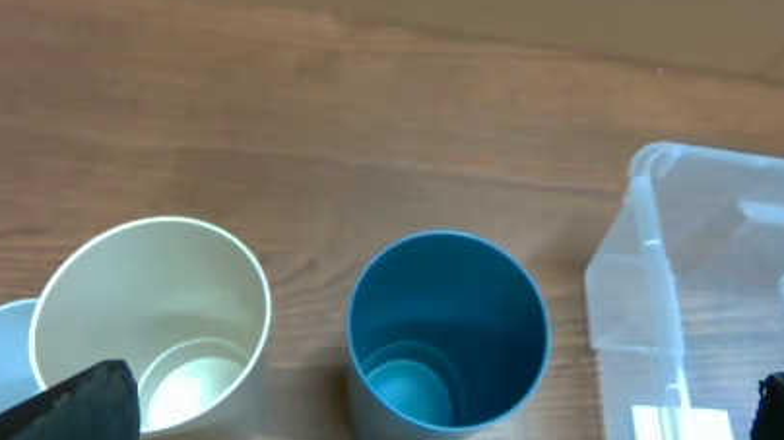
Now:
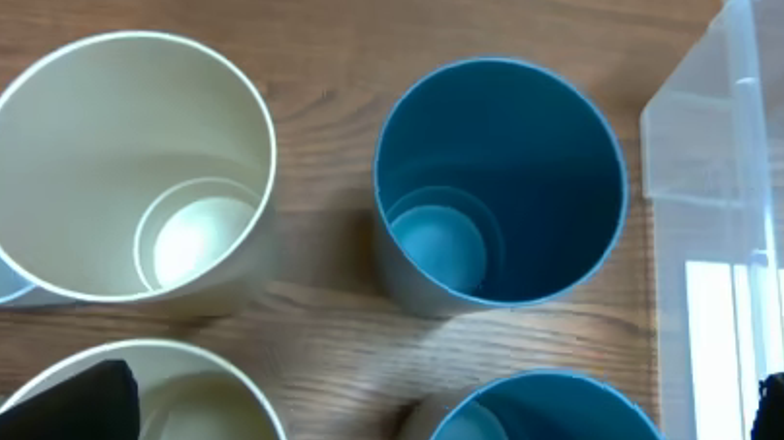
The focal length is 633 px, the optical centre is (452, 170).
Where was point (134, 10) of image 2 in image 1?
[147, 195]
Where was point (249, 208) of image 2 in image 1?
[238, 365]
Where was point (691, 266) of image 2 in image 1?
[636, 410]
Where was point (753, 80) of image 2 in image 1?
[657, 242]
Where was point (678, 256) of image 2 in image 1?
[624, 402]
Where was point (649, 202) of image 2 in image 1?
[595, 352]
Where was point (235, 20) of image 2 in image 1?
[233, 202]
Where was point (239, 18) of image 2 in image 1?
[236, 200]
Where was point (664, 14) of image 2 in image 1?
[599, 187]
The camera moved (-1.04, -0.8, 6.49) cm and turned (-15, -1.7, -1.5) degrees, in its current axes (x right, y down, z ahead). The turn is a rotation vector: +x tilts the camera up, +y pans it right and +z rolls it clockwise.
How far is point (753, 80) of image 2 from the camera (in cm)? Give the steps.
Same point in image 1: (657, 242)
Lens distortion: small
Without the rotation = (657, 242) rotated by (15, 1.7, 1.5) degrees = (679, 81)
Shift in x = 679 − 753 = -74 px
Pixels from centre = 679 − 452 = 227 px
Depth = (focal length × move right − pixels from centre × move ahead) ÷ shift = (633 × (-1.04) − 227 × 6.49) ÷ (-74) = (-658.32 − 1473.23) ÷ (-74) = -2131.55 ÷ (-74) = 28.8 cm
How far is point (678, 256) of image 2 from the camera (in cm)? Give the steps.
Same point in image 1: (624, 402)
Lens distortion: small
Without the rotation = (624, 402) rotated by (15, 1.7, 1.5) degrees = (630, 232)
Shift in x = 630 − 678 = -48 px
Pixels from centre = 630 − 452 = 178 px
Depth = (focal length × move right − pixels from centre × move ahead) ÷ shift = (633 × (-1.04) − 178 × 6.49) ÷ (-48) = (-658.32 − 1155.22) ÷ (-48) = -1813.54 ÷ (-48) = 37.8 cm
